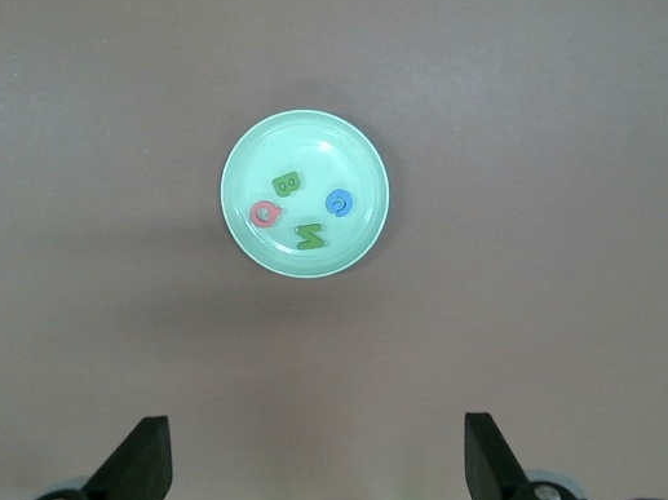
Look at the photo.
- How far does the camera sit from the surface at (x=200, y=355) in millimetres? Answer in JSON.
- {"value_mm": 664}
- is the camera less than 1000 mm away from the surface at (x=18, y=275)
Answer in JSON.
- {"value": true}
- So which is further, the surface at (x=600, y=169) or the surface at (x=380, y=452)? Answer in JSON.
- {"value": "surface at (x=380, y=452)"}
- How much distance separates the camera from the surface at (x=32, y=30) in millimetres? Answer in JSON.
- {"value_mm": 592}
